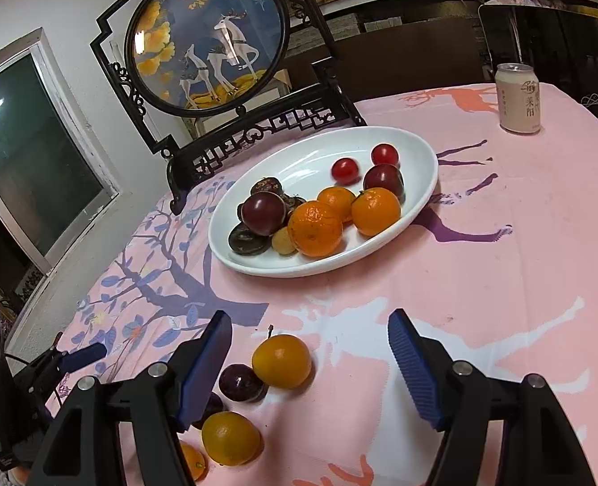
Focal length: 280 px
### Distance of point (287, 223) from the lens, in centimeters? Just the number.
22.8

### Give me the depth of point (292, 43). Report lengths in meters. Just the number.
0.988

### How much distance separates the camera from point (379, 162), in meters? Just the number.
0.279

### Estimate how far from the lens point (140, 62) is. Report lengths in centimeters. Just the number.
36.2

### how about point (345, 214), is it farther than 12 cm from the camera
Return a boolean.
True

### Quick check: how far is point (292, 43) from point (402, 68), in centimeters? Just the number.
49.6

